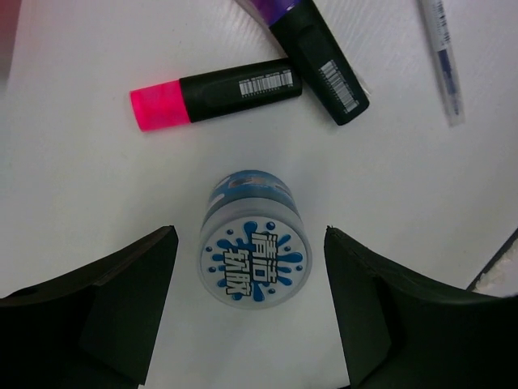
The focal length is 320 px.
Are the jaws nearer the purple highlighter at pixel (295, 22) or the pen at pixel (434, 14)?
Answer: The purple highlighter.
